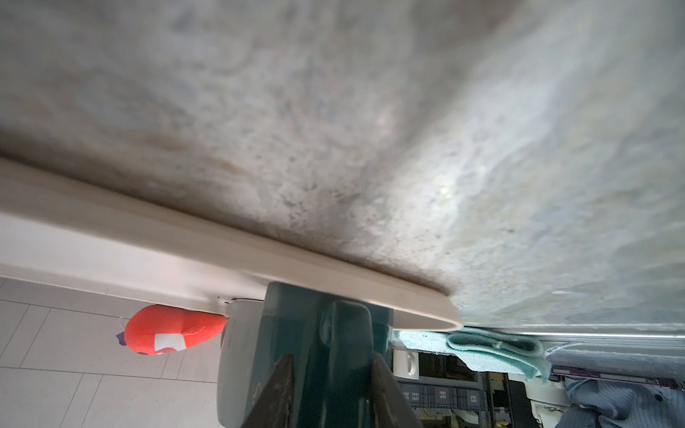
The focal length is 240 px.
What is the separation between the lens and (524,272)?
88 millimetres

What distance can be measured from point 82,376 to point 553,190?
2.926 ft

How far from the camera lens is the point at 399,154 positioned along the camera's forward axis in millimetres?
45

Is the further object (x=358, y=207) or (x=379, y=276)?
(x=379, y=276)

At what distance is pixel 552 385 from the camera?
2.452ft

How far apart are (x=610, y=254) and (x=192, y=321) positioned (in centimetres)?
65.3

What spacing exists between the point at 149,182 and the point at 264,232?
37 mm

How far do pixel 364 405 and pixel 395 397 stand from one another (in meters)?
0.017

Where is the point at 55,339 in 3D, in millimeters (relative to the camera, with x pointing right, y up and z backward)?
(-654, -246, -564)

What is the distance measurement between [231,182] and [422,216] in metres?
0.050

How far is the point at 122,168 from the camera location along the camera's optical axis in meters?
0.062

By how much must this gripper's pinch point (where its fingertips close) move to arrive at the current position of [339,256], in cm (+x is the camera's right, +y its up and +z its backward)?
(0.2, 3.9, -0.7)

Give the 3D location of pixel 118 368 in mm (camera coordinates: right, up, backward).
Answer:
(-538, -332, -602)

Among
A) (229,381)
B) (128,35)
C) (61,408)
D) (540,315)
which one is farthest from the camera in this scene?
(61,408)

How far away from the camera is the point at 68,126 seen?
0.164 ft

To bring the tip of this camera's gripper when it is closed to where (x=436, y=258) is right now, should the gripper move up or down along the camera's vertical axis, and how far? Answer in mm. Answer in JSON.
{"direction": "up", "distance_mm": 40}

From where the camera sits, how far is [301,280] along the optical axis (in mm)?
82

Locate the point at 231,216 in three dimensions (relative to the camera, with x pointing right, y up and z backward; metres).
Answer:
(-0.034, 0.003, -0.080)

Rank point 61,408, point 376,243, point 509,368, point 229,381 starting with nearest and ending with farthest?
point 376,243 < point 229,381 < point 509,368 < point 61,408

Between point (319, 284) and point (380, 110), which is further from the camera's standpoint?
point (319, 284)

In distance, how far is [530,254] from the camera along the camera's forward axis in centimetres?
7.4

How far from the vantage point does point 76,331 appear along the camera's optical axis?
584 millimetres

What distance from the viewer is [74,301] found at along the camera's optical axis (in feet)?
1.951

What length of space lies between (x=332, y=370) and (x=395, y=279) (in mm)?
45

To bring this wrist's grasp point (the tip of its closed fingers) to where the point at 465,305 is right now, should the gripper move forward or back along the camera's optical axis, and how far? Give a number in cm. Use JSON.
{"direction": "forward", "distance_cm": 5.5}

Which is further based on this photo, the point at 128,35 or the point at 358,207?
the point at 358,207

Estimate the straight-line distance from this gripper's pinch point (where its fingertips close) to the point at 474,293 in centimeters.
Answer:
8.0
